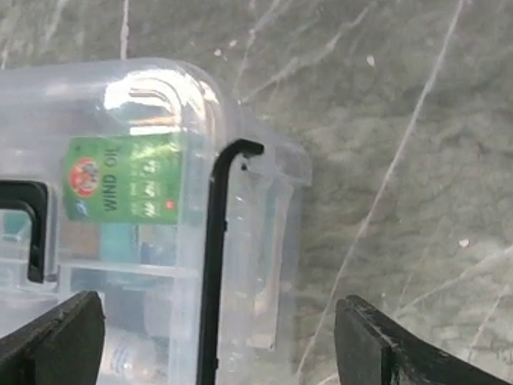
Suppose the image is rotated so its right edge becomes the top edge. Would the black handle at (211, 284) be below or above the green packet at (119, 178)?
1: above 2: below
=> 1
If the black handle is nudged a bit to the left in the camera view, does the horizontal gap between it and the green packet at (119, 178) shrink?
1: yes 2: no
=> 1
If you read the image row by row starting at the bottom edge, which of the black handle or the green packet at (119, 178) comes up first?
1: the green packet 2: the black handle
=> 2
